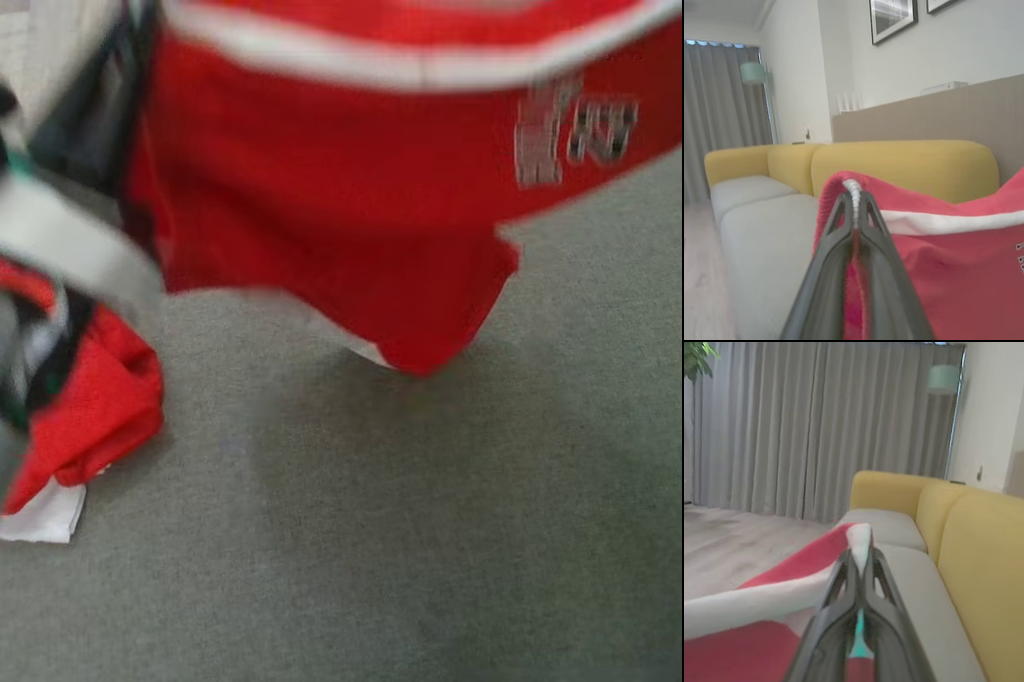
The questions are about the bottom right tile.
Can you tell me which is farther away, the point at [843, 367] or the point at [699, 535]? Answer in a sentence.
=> Between the point at [843, 367] and the point at [699, 535], the more distant from the lens is the point at [843, 367].
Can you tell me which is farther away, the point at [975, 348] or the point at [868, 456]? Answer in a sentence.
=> Between the point at [975, 348] and the point at [868, 456], the more distant from the lens is the point at [868, 456].
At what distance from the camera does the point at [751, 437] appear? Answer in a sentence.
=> The point at [751, 437] appears at a camera distance of 3.73 m.
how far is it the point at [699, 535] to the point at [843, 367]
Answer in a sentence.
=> The point at [843, 367] lies at a distance from the point at [699, 535] of about 2.27 m.
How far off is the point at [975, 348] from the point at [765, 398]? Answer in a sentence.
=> Measured point to point, the point at [765, 398] and the point at [975, 348] are 2.21 m apart.
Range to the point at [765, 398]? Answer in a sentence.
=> From where the picture was taken, the point at [765, 398] is about 3.66 m away.
